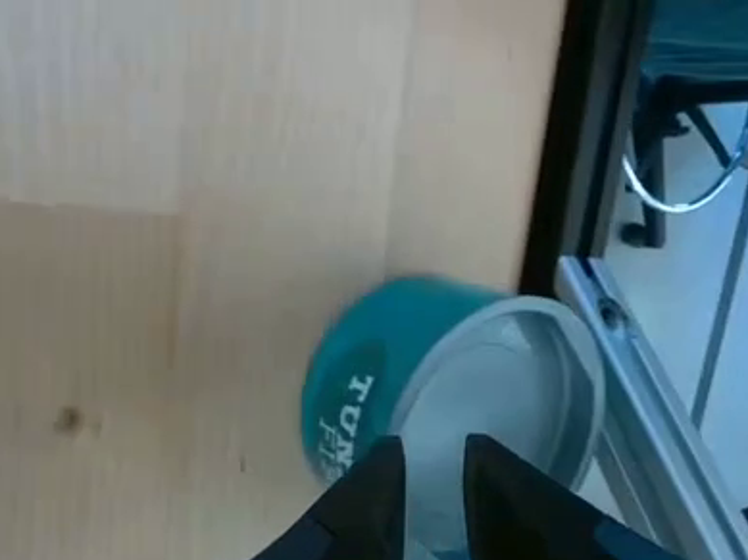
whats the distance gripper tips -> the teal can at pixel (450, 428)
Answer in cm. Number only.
3.0
